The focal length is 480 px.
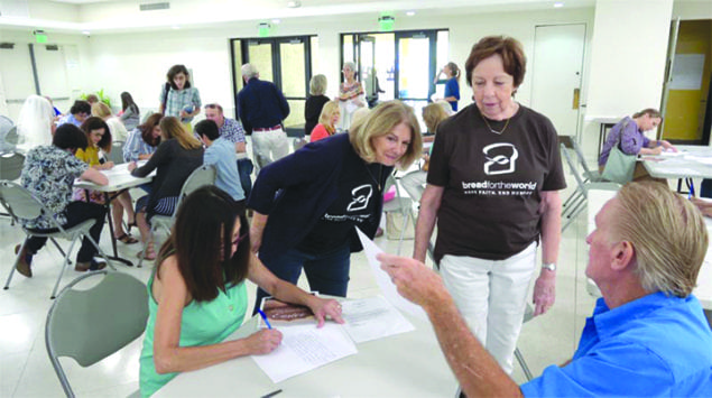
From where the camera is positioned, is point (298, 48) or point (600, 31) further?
point (298, 48)

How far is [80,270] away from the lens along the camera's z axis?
401cm

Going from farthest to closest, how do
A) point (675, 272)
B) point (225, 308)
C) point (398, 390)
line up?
point (225, 308) → point (398, 390) → point (675, 272)

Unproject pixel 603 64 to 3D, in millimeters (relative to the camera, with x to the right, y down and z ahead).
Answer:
(4157, -2257, 8086)

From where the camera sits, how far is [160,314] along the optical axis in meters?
1.40

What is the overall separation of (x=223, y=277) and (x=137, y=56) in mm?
13358

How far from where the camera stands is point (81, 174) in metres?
3.69

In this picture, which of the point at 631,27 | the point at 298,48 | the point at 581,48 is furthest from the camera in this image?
the point at 298,48

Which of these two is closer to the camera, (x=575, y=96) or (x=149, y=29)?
(x=575, y=96)

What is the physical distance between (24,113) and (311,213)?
21.8 feet

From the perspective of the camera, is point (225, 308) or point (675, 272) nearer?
point (675, 272)

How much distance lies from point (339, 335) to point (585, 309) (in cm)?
237

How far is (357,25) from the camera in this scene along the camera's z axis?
10602mm

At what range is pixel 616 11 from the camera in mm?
7836

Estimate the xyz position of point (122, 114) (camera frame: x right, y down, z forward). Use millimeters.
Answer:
(-3792, -1367, 7836)

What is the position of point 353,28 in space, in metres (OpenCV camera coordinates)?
(-0.05, -3.77, 10.66)

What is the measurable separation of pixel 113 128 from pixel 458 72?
520cm

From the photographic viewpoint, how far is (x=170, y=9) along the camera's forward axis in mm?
10812

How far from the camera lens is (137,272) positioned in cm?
397

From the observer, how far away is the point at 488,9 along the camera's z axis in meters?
9.23

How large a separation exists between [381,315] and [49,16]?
12799 millimetres

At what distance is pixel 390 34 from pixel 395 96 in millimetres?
1405

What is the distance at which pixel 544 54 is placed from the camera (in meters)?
9.61
